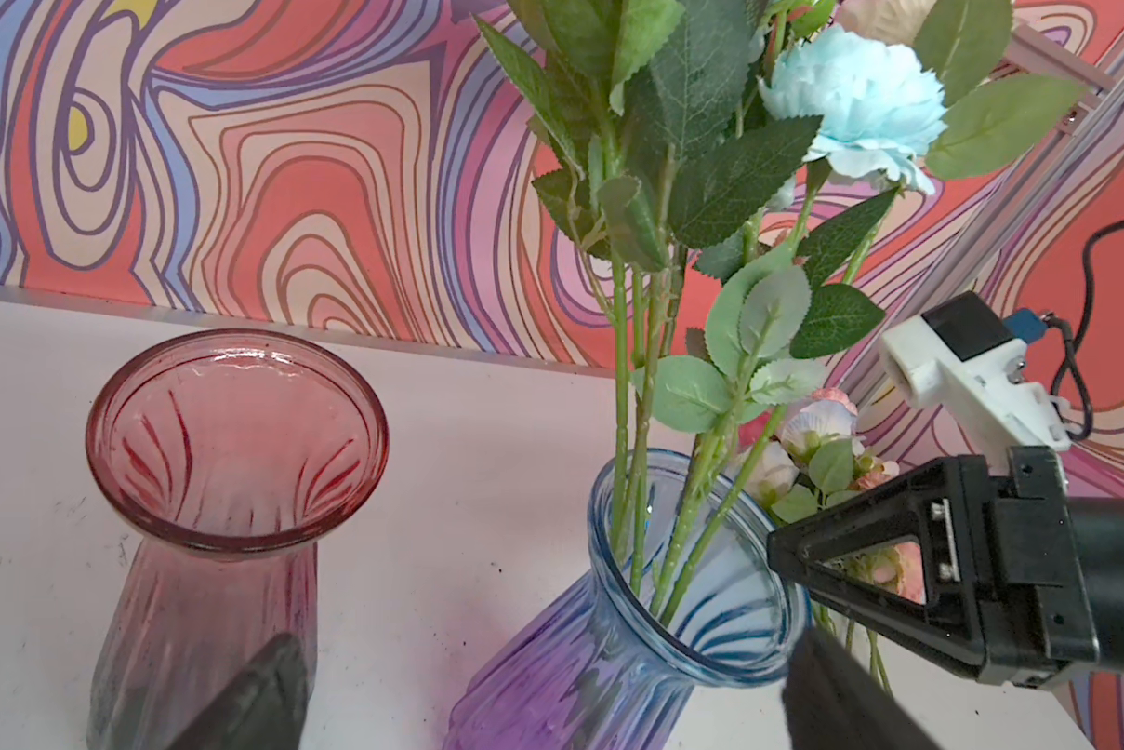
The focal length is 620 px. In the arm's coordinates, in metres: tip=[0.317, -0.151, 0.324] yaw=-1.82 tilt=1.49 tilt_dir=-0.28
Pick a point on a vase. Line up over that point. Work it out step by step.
Vase: pixel (563, 718)
Where the gripper would land: below the image
Offset right in the image ≈ 0.090 m
Offset up in the image ≈ 0.099 m
Image right, in the arm's axes = (cos(yaw), sin(yaw)) = (cos(-1.82), sin(-1.82)) = (-0.247, -0.969)
Image up, in the arm's axes = (-sin(yaw), cos(yaw)) = (0.969, -0.247)
Move = offset right × image right + offset up × image up = 0.090 × (-0.247, -0.969) + 0.099 × (0.969, -0.247) = (0.074, -0.112) m
New position = tip + move = (0.317, -0.151) + (0.074, -0.112) = (0.391, -0.263) m
Length of the move = √(0.074² + (-0.112)²) = 0.134 m
Already lined up (within 0.02 m)? 0.134 ≥ 0.02, so no
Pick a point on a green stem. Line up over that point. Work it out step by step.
Green stem: pixel (681, 587)
Where the gripper would land: below the image
Offset right in the image ≈ 0.118 m
Offset up in the image ≈ 0.124 m
Image right, in the arm's axes = (cos(yaw), sin(yaw)) = (cos(-1.82), sin(-1.82)) = (-0.247, -0.969)
Image up, in the arm's axes = (-sin(yaw), cos(yaw)) = (0.969, -0.247)
Move = offset right × image right + offset up × image up = 0.118 × (-0.247, -0.969) + 0.124 × (0.969, -0.247) = (0.091, -0.145) m
New position = tip + move = (0.317, -0.151) + (0.091, -0.145) = (0.408, -0.296) m
Length of the move = √(0.091² + (-0.145)²) = 0.171 m
Already lined up (within 0.02 m)? 0.171 ≥ 0.02, so no
